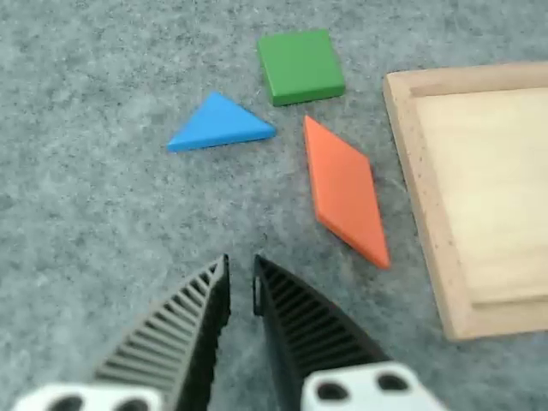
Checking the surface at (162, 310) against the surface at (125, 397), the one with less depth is the surface at (125, 397).
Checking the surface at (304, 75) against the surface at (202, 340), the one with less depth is the surface at (202, 340).
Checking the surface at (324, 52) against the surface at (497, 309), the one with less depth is the surface at (497, 309).
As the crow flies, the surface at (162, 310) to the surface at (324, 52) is 5.3 inches.
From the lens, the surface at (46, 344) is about 5.5 inches away.
